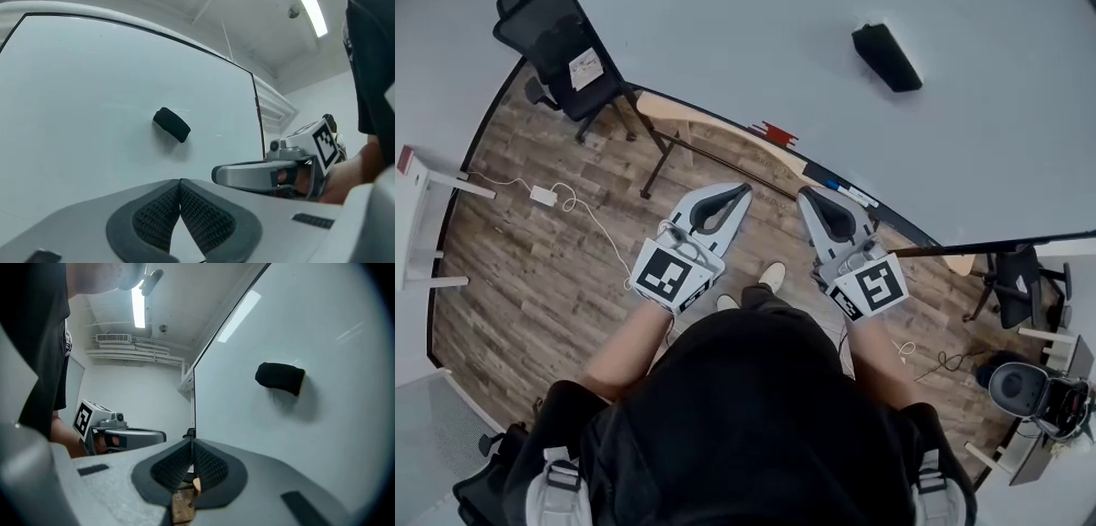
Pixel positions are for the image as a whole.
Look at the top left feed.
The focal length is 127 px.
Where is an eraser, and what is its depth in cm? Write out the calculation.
Pixel: (172, 125)
Edge pixels: (156, 111), (187, 135)
Apparent span = sqrt((187 - 156)**2 + (135 - 111)**2) = 39 px
True span ~ 11.3 cm
Depth = focal length * true span / apparent span = 127 * 11.3 / 39 = 36.8 cm
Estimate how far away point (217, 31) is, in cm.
205.9
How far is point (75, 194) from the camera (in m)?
0.236
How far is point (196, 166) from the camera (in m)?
0.406
